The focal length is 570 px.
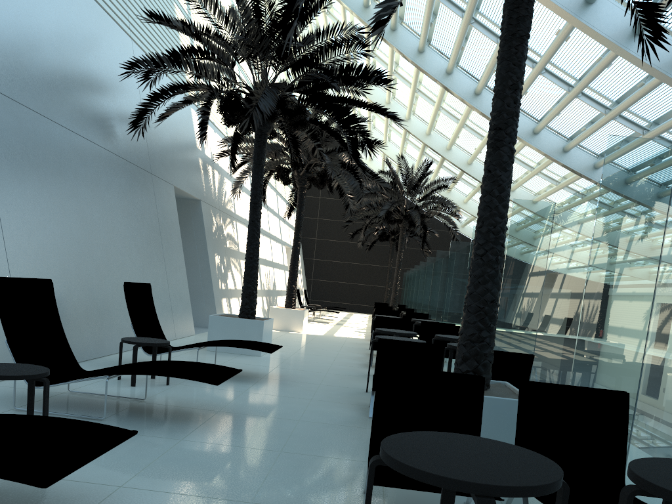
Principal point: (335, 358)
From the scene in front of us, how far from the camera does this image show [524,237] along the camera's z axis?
22.9 feet

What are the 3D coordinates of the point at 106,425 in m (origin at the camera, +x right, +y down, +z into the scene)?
(-1.29, 0.38, 3.22)

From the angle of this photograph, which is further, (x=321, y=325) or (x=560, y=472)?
(x=321, y=325)

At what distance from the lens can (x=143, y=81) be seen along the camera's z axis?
1024 cm

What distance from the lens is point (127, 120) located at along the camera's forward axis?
33.9 feet

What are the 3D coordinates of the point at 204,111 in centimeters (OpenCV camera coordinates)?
(-199, -373, 866)

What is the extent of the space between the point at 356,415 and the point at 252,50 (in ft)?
21.2

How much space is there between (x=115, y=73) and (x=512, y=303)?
8005mm

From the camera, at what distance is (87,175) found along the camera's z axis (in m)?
8.60

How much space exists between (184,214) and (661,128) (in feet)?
36.1

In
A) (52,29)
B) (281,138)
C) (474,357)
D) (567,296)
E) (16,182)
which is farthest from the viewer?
(281,138)

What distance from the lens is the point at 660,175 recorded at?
414 centimetres

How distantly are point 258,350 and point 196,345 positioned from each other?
922mm

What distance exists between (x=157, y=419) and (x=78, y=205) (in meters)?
4.56

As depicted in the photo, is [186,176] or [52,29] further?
[186,176]

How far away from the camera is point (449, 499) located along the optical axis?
8.47ft

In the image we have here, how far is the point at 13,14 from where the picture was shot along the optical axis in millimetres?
7127

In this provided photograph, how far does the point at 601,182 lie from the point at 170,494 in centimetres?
370

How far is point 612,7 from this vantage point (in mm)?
9593

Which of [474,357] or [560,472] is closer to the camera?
[560,472]

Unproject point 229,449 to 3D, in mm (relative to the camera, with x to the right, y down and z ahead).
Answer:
(-846, 725, 4537)

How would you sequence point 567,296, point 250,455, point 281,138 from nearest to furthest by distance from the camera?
point 250,455, point 567,296, point 281,138

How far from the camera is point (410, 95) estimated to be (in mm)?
19104
